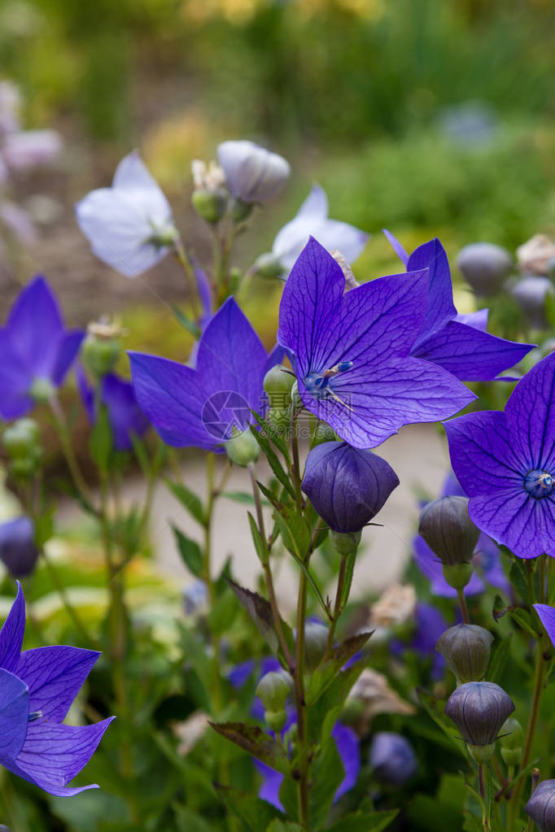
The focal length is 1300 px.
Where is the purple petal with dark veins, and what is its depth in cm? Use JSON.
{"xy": [470, 351], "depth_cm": 40.4}
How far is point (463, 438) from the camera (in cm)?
38.1
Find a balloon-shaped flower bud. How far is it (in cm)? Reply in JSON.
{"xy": [347, 484], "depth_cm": 36.6}
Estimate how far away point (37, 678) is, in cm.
38.0
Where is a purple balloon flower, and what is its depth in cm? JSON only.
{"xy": [361, 351], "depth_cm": 38.6}
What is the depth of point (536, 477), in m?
0.392
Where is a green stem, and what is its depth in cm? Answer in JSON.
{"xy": [336, 607], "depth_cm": 40.2}
